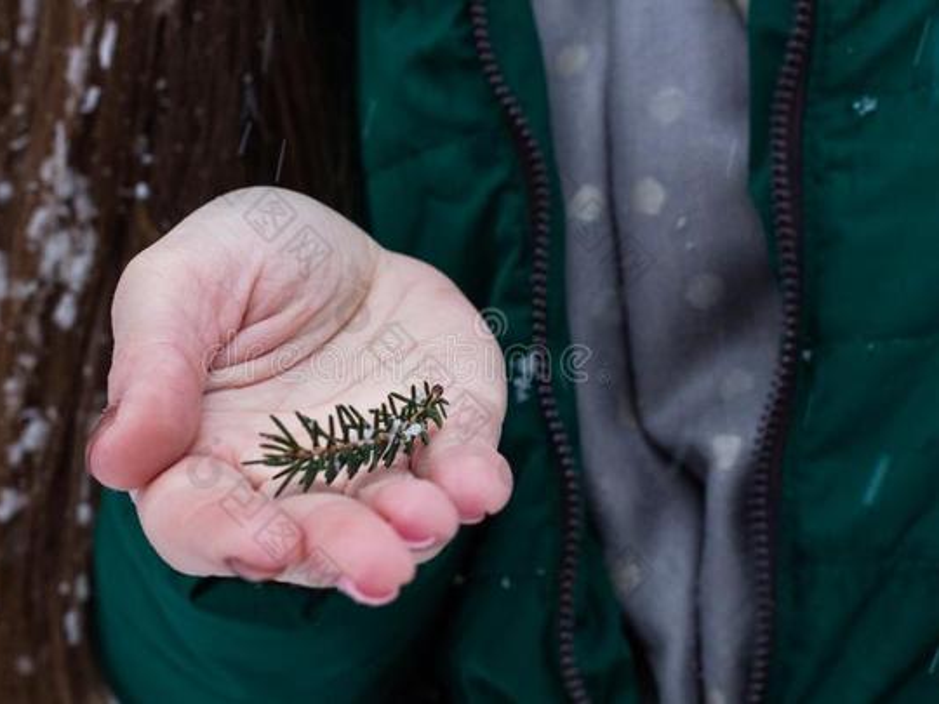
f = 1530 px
Report the depth value at the green pine needle. Use a full sentence.
Answer: The green pine needle is at a depth of 33.0 centimetres.
Quick question, how long is the green pine needle? Use a full sentence.
Answer: Judging from the image, the green pine needle is about 4.5 centimetres long.
